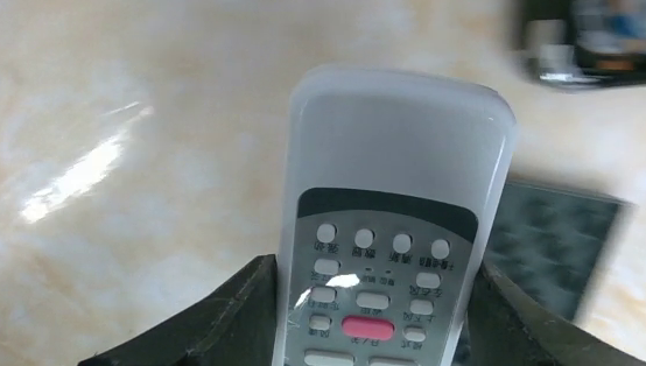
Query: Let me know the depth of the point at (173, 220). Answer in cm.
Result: The depth is 21.0 cm.
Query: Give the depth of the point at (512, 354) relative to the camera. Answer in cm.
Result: The point at (512, 354) sits about 9.1 cm away.
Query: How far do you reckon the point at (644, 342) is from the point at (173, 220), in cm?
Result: It comes to 29.0 cm.
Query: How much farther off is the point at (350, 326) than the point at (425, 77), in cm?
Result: 2.0 cm.
